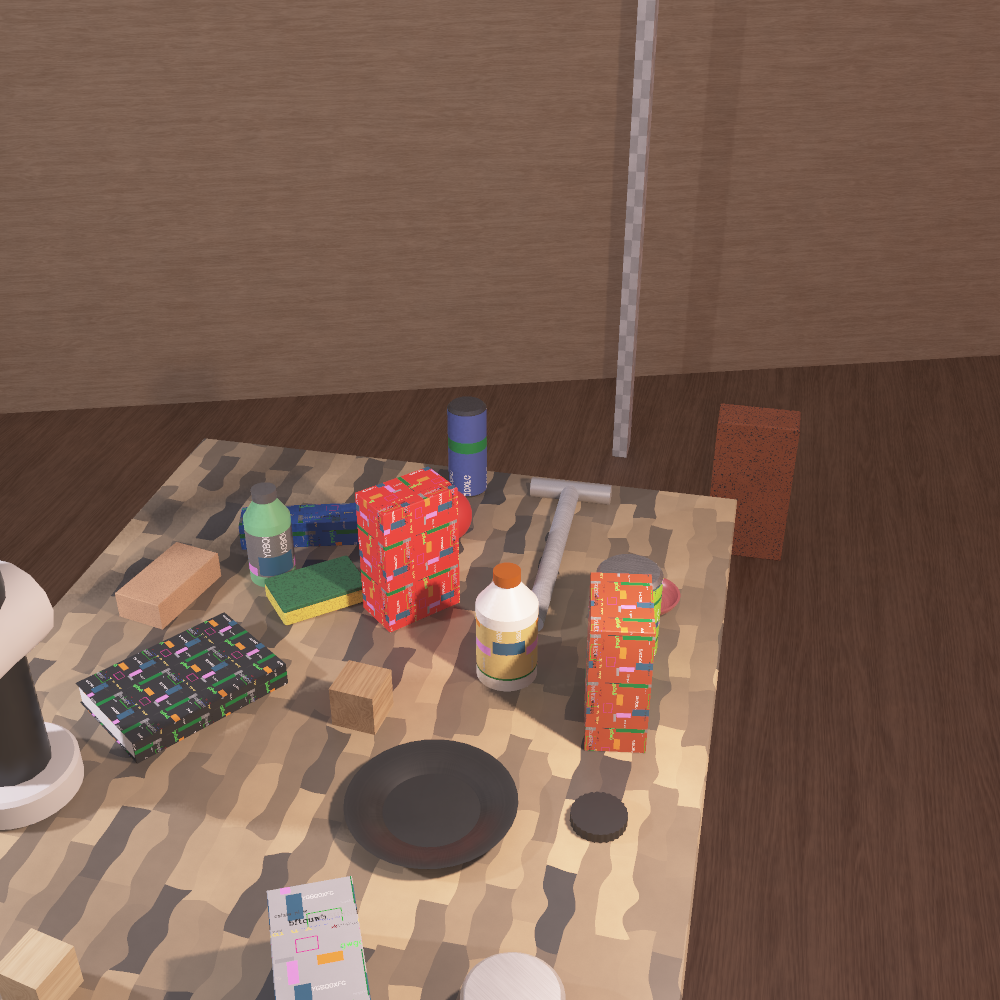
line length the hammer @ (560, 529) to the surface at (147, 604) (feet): 1.7
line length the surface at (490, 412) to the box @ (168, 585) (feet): 8.0
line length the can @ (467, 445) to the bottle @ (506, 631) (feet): 1.3
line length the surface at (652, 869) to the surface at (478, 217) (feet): 9.3
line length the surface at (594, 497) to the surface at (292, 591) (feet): 1.4
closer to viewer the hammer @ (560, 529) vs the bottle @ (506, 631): bottle
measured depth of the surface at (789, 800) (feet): 7.9
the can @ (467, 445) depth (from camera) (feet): 5.3
